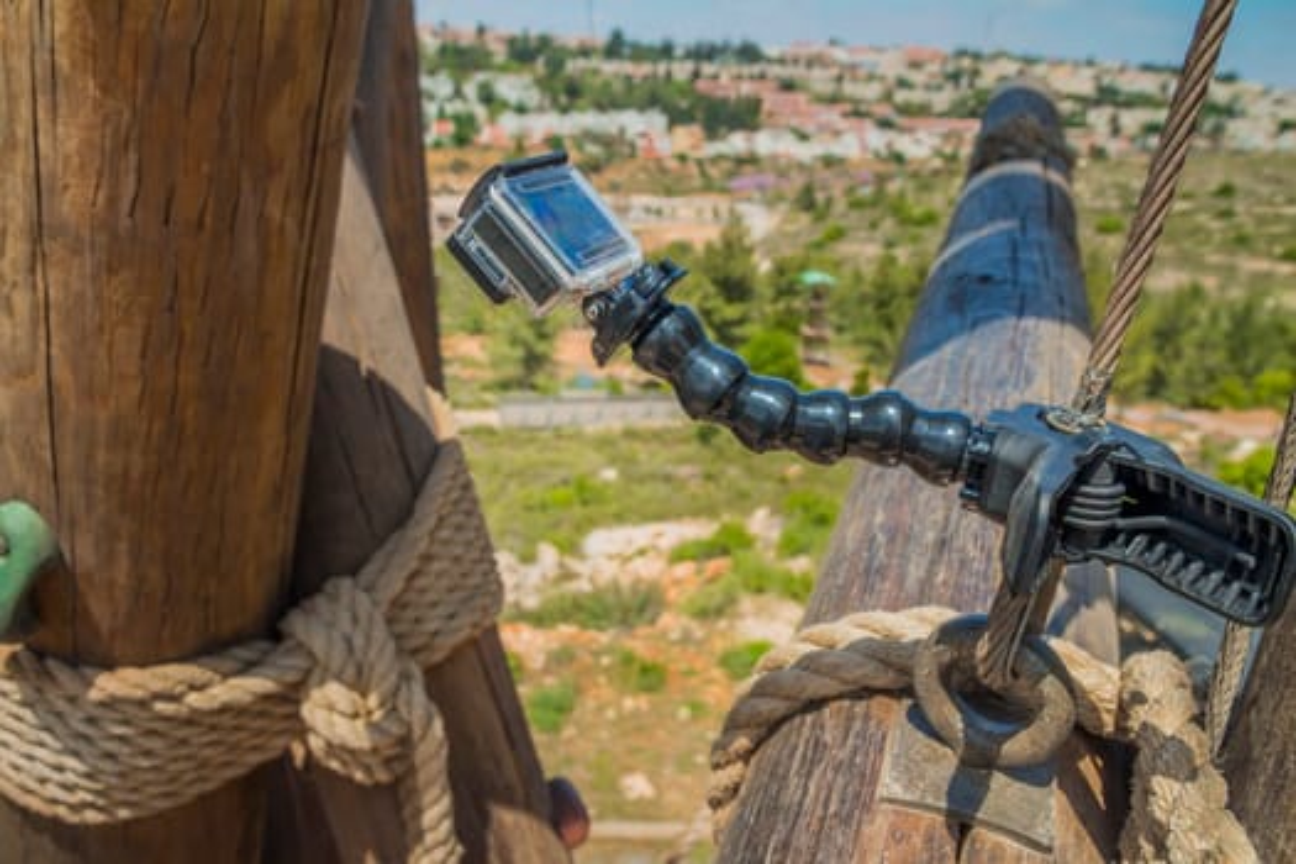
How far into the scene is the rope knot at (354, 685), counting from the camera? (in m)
0.698 metres.
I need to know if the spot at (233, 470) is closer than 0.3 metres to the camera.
No.
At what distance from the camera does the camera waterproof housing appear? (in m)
0.637 metres.
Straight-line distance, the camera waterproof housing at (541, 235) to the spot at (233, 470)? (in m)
0.180 metres.
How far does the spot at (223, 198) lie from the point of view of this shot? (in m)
0.661 metres.
